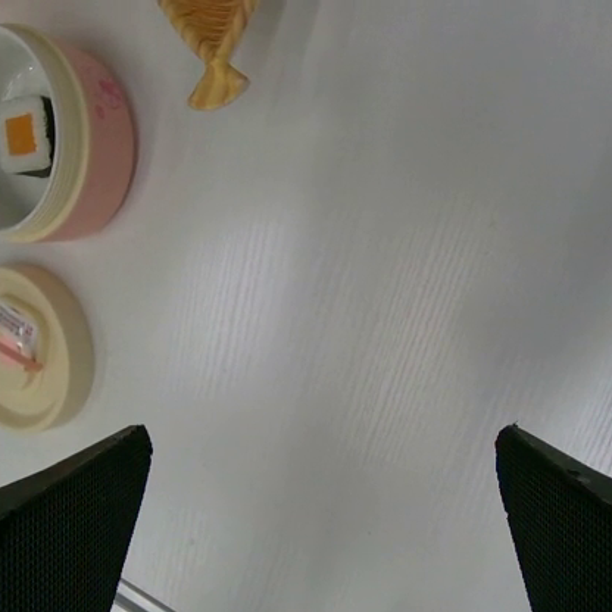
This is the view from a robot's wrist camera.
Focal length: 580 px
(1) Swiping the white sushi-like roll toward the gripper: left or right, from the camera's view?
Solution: right
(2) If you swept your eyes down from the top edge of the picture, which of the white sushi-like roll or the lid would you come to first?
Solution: the white sushi-like roll
